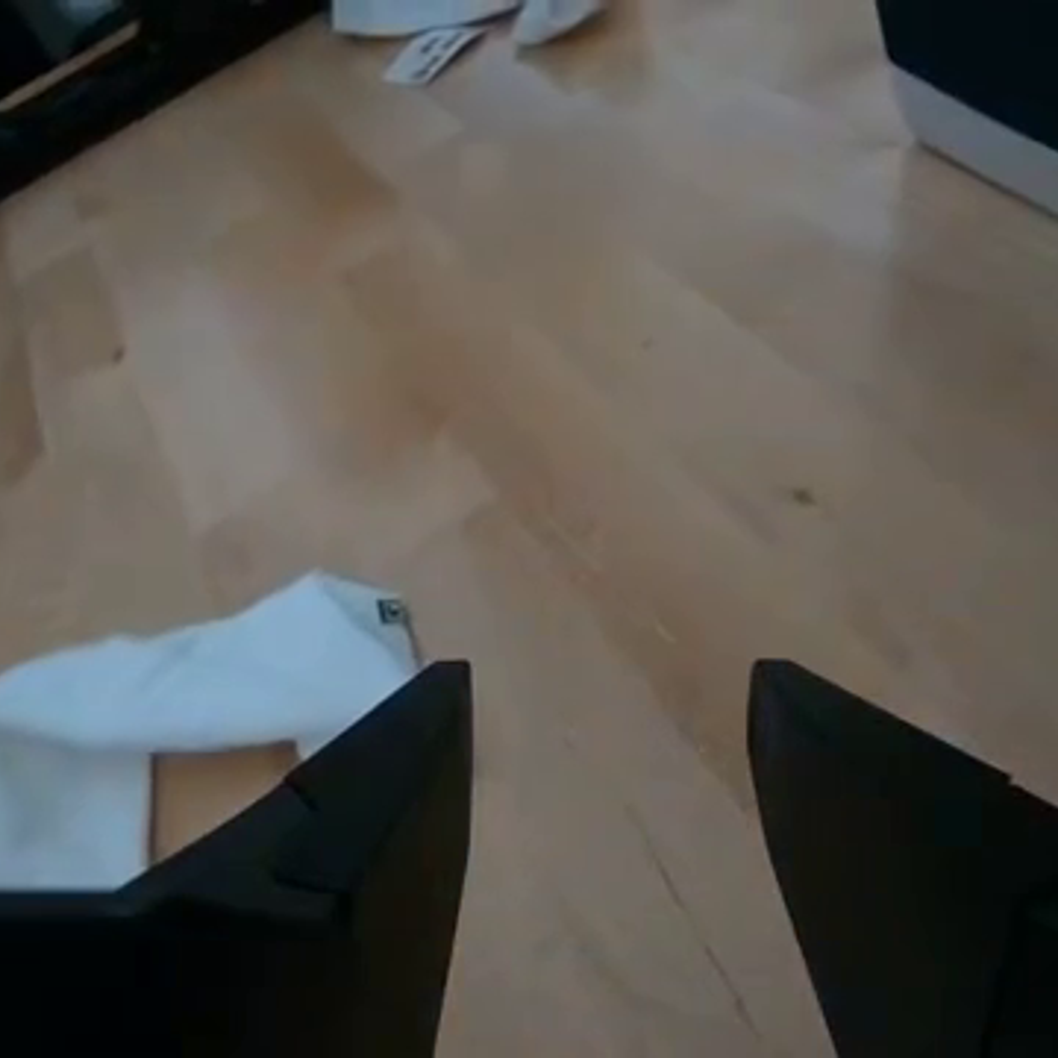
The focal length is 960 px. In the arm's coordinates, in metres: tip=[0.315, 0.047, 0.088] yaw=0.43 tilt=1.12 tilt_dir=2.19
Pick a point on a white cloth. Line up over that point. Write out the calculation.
White cloth: pixel (260, 677)
Spot straight below the gripper: (760, 958)
Gap right in the picture ≈ -0.108 m
Gap up in the picture ≈ 0.072 m
Picture right, in the arm's axes = (cos(yaw), sin(yaw)) = (cos(0.43), sin(0.43)) = (0.909, 0.417)
Picture up, in the arm's axes = (-sin(yaw), cos(yaw)) = (-0.417, 0.909)
Move = gap right × picture right + gap up × picture up = -0.108 × (0.909, 0.417) + 0.072 × (-0.417, 0.909) = (-0.128, 0.020) m
Target = tip + move = (0.315, 0.047) + (-0.128, 0.020) = (0.187, 0.067) m
Distance to move = √((-0.128)² + 0.020²) = 0.130 m
Lined up to begin with (within 0.02 m)? 0.130 ≥ 0.02, so no
